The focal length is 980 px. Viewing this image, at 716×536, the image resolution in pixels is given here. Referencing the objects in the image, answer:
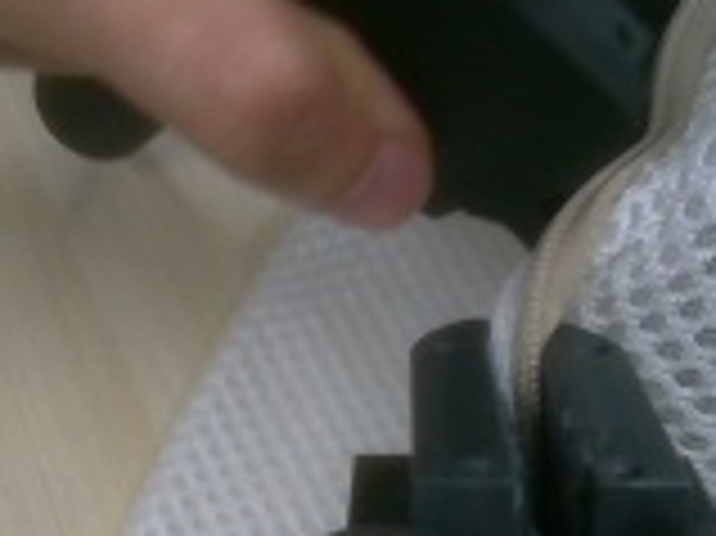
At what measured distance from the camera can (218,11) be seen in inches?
4.24

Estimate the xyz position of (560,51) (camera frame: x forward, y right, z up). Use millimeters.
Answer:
(119, 25, 26)

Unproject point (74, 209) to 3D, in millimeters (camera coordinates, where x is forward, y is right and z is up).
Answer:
(205, -58, 12)

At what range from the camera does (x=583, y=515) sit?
75 mm

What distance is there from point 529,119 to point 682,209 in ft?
0.071

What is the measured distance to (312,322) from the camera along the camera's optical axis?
19.0 cm

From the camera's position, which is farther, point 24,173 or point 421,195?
point 24,173

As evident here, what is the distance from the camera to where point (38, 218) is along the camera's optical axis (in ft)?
0.672

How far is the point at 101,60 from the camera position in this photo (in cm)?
11.3

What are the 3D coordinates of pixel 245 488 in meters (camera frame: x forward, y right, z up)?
(0.176, -0.020, -0.040)

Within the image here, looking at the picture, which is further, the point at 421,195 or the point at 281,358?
the point at 281,358

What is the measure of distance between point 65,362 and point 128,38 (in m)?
0.097

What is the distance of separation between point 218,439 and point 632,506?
0.119 metres

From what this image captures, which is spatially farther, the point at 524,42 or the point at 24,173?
the point at 24,173

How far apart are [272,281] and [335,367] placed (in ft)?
0.077

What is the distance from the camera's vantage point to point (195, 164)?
8.27 inches

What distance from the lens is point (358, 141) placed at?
0.388 ft

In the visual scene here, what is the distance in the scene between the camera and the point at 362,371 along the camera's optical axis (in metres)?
0.183

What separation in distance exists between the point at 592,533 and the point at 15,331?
5.78 inches

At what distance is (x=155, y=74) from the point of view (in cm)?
11.1
